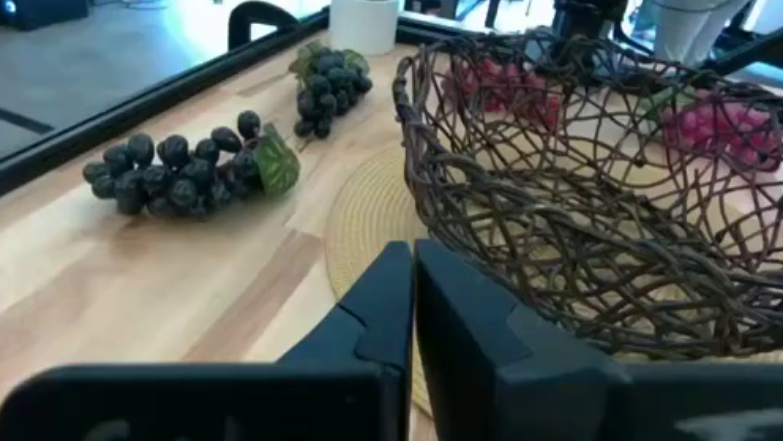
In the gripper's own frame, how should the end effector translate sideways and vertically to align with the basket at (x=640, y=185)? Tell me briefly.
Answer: Move 224 mm to the right and 101 mm down.
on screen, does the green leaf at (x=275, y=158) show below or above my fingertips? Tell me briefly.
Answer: The green leaf at (x=275, y=158) appears above the fingertips in the camera image.
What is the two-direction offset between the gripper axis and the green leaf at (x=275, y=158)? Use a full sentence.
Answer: The gripper should go 76 mm to the left and 62 mm down.
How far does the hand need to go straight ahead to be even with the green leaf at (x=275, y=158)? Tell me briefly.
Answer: About 260 mm, forward only.
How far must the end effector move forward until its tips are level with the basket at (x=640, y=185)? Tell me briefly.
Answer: Around 307 mm forward.
